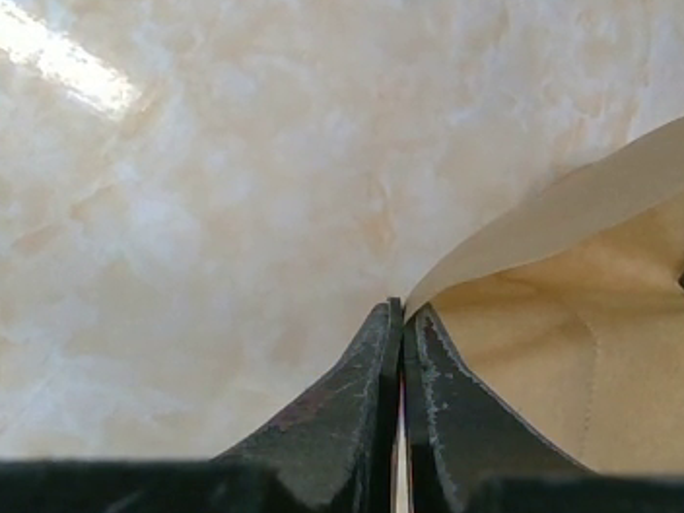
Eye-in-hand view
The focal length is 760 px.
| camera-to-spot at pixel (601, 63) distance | 14.8 inches |
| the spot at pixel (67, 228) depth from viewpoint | 11.8 inches |
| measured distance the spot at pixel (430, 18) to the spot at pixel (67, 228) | 7.0 inches |
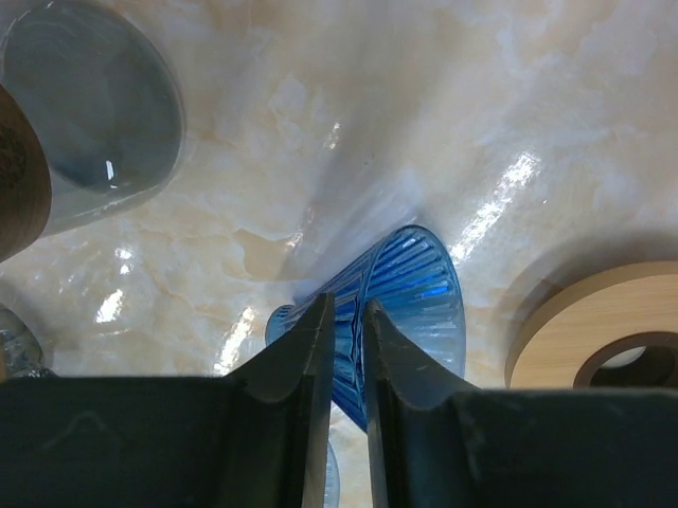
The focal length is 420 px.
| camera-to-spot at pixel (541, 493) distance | 1.1 inches |
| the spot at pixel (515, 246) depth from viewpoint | 7.7 inches |
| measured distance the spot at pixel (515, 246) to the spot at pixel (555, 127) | 2.2 inches |
